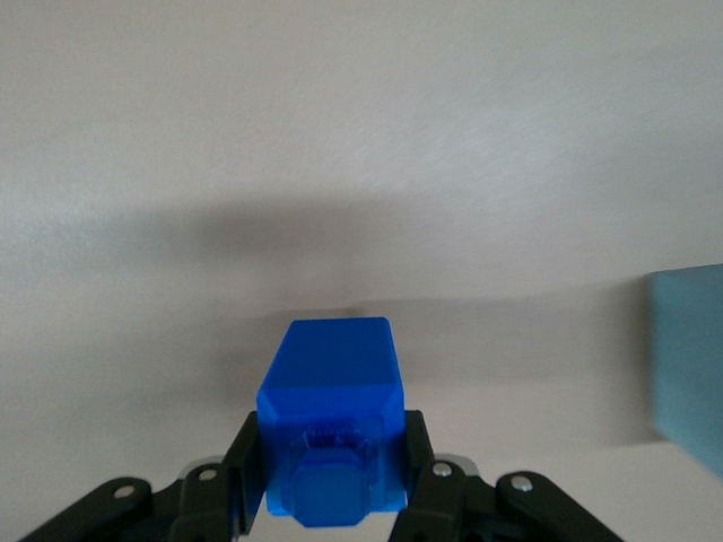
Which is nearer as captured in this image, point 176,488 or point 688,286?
point 176,488

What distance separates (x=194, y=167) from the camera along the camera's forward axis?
0.726ft

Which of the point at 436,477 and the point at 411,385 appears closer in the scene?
the point at 436,477

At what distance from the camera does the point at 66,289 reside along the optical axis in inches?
9.15

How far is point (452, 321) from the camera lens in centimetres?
23.6

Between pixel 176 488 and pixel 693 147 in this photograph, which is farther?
pixel 693 147

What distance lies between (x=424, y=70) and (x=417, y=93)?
0.011 metres

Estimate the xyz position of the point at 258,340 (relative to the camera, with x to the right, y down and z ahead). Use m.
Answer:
(-0.059, 0.038, 0.238)

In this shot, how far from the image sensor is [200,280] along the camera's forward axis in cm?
23.2

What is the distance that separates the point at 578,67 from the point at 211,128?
0.607 feet

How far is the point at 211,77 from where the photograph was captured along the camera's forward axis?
0.213 meters

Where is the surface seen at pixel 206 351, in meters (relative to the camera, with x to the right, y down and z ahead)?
(-0.088, 0.044, 0.239)

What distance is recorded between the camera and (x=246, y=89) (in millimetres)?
214

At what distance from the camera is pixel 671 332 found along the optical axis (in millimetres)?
216

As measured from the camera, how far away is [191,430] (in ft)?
0.812

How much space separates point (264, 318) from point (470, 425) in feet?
0.428

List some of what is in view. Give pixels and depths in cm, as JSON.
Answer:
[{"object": "brown table", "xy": [362, 147], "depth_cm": 22.0}]

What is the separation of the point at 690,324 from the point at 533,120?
0.122m
